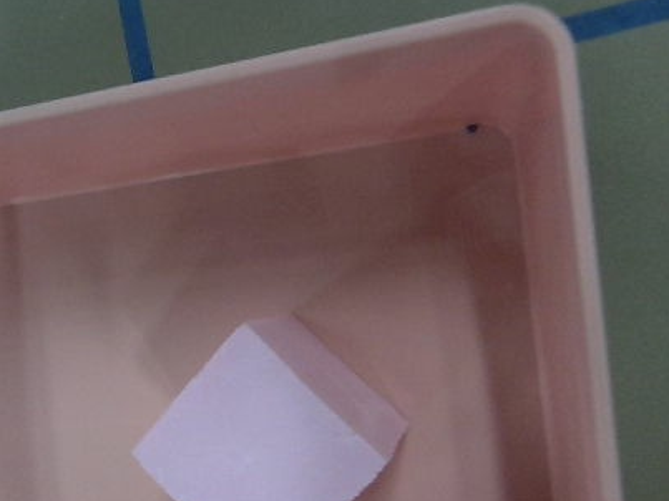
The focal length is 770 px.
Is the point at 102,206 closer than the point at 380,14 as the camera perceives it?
No

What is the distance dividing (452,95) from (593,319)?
0.302 feet

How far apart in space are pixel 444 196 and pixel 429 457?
0.322 ft

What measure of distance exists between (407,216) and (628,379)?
0.317 feet

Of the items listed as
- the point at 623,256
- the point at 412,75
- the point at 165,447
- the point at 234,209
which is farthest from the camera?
the point at 234,209

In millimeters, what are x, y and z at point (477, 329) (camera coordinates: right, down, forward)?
(52, 29, 290)

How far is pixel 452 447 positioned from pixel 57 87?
0.725 ft

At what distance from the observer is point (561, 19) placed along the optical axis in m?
0.285

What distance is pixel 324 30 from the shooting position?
301 millimetres

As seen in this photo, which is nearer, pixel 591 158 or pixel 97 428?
pixel 591 158

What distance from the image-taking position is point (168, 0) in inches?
12.35

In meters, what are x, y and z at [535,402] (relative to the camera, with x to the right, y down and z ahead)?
(0.073, 0.055, 0.286)

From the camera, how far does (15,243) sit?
0.325m

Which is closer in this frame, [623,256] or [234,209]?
[623,256]

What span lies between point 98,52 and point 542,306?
0.678ft

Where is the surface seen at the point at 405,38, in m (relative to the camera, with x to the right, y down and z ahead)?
(0.018, -0.053, 0.194)

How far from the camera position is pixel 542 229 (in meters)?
0.253

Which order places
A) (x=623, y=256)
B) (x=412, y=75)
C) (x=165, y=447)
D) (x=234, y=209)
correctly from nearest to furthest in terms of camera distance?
(x=412, y=75), (x=165, y=447), (x=623, y=256), (x=234, y=209)

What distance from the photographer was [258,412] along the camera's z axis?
0.242 meters

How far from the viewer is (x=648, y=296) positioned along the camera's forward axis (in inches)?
11.04

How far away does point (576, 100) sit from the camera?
0.186 metres

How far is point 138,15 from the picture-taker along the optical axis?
1.038ft

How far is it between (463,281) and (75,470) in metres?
0.182
